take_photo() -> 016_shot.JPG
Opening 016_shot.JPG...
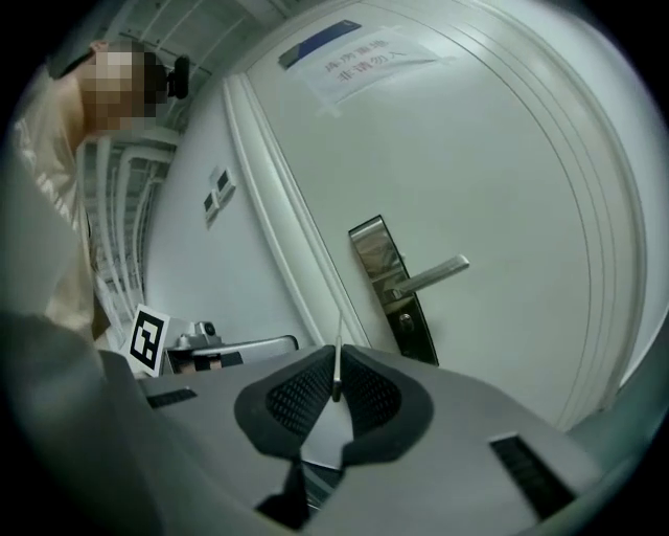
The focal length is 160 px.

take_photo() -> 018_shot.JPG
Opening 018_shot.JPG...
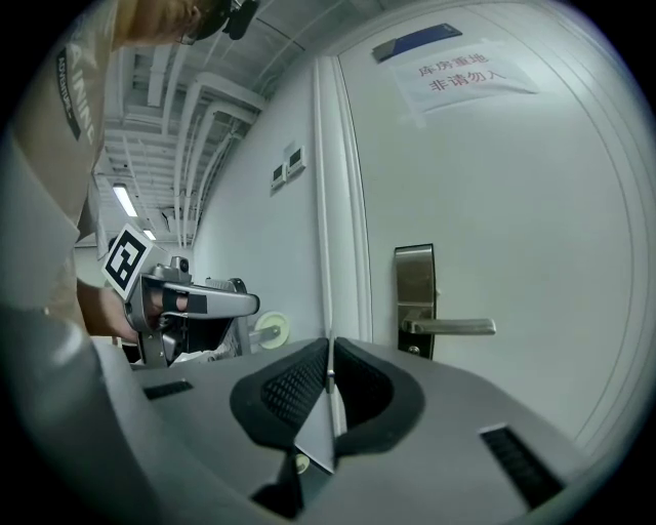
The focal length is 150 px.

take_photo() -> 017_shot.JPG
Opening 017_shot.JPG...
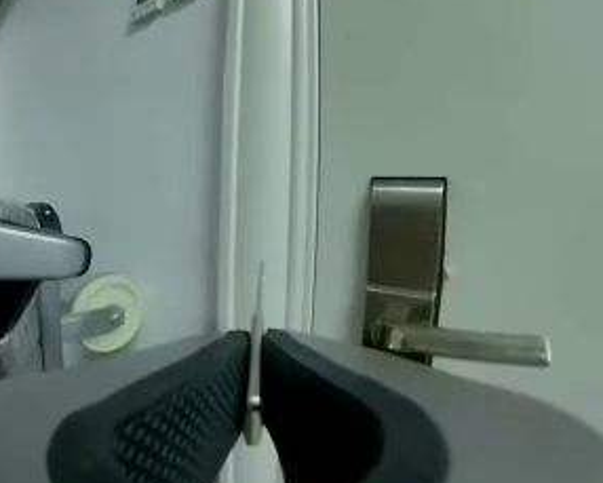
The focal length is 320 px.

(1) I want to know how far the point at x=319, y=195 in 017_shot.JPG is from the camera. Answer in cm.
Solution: 33.8cm
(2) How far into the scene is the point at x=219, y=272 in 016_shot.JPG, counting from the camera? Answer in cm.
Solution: 49.8cm
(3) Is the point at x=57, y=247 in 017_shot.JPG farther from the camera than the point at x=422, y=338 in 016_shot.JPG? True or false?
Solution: false
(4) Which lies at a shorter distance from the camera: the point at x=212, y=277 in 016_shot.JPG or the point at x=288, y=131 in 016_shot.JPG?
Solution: the point at x=288, y=131 in 016_shot.JPG
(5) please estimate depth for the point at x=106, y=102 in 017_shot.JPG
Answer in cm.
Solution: 52.5cm
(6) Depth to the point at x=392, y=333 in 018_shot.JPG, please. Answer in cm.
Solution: 29.0cm
